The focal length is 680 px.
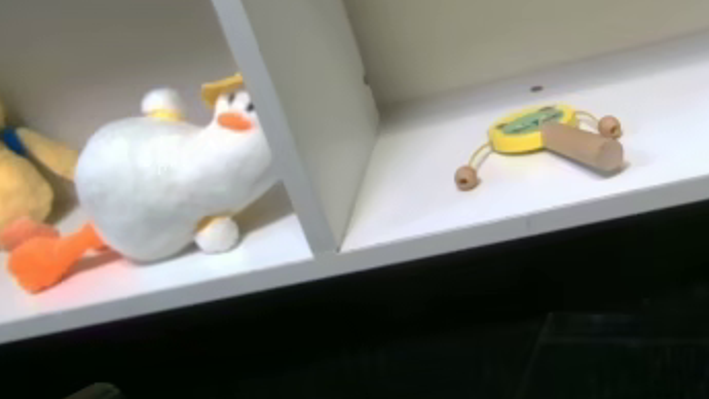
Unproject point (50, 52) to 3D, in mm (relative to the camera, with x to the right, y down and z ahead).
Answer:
(-199, -98, 479)

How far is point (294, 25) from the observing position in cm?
34.9

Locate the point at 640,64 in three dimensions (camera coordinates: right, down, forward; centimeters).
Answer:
(18.9, -8.9, 42.3)

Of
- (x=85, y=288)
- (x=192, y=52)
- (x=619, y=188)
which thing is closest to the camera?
(x=619, y=188)

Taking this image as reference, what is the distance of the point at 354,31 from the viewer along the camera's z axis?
0.474 m

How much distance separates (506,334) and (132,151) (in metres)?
0.223

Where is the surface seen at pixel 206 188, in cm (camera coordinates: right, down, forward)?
(-7.4, -0.6, 35.7)

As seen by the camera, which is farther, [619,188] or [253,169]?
[253,169]

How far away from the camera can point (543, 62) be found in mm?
470

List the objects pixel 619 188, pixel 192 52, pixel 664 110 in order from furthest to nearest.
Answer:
pixel 192 52
pixel 664 110
pixel 619 188

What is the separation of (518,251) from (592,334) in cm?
9.7

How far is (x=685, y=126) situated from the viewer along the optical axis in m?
0.329

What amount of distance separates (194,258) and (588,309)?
0.219 meters

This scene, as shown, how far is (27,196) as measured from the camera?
1.555 ft

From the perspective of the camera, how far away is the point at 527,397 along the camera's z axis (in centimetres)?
32.8

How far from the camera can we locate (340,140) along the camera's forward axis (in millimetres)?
379

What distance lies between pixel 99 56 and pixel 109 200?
14.8 centimetres

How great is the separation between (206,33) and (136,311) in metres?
0.191

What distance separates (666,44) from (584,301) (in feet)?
0.643

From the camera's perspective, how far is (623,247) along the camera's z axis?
0.402 meters

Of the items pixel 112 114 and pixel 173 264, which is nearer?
pixel 173 264

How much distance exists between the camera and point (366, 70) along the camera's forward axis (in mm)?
487

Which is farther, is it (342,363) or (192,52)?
(192,52)
